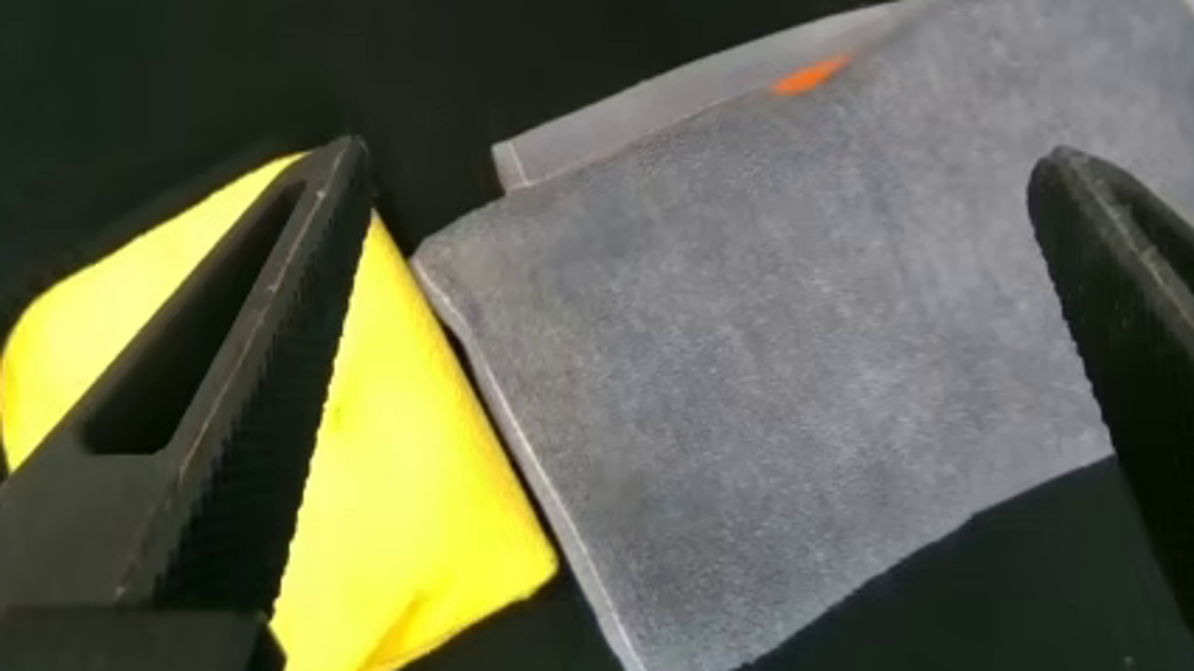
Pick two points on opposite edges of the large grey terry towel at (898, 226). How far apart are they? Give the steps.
Actual size ~ 16.2 cm
Edge pixels: (824, 84), (1033, 485)
Size in pixels = sqrt((1033 - 824)**2 + (485 - 84)**2) = 452 px
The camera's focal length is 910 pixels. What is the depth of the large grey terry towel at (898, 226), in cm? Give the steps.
Distance from the camera = focal length * actual size / size in pixels = 910 * 16.2 / 452 = 32.6 cm
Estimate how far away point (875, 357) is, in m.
0.32
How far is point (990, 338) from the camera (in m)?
0.33
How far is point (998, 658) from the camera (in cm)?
30.5
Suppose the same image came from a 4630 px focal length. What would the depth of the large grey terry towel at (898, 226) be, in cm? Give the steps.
Distance from the camera = focal length * actual size / size in pixels = 4630 * 16.2 / 452 = 165.9 cm
